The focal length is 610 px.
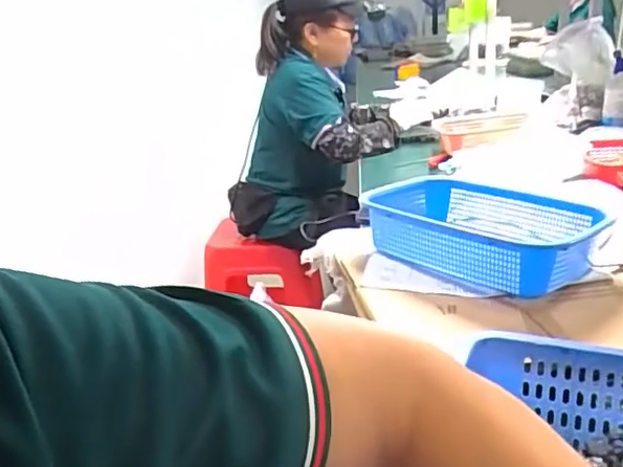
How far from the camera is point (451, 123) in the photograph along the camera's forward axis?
5.193 ft

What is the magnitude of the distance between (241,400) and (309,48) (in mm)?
1619

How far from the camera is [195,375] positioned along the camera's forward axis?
215mm

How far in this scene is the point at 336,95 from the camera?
1641 millimetres

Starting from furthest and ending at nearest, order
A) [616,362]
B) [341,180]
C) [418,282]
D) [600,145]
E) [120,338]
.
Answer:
[341,180] → [600,145] → [418,282] → [616,362] → [120,338]

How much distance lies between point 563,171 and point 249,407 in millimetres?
1281

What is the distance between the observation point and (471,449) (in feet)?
0.816

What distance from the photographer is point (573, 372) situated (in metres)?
0.528

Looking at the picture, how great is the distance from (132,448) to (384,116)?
5.104ft

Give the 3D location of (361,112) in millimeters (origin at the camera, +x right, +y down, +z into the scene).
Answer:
(156, -377, 1911)

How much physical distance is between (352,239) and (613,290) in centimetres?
43.0

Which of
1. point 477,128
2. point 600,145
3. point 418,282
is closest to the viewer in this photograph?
point 418,282

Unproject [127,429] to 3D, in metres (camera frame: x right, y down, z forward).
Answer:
(-0.061, 0.065, 0.200)

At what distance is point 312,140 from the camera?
5.367 ft

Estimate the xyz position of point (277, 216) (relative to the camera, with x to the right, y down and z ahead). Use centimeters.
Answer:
(-9.6, -5.0, 174.8)

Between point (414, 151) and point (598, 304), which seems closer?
point (598, 304)

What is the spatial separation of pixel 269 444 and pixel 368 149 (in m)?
1.396

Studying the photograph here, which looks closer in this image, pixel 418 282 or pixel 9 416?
pixel 9 416

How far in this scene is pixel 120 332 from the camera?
0.693ft

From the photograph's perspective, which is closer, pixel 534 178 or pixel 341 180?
pixel 534 178

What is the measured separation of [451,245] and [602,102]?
39.94 inches

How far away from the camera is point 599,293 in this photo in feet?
2.333

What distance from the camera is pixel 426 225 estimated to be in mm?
744
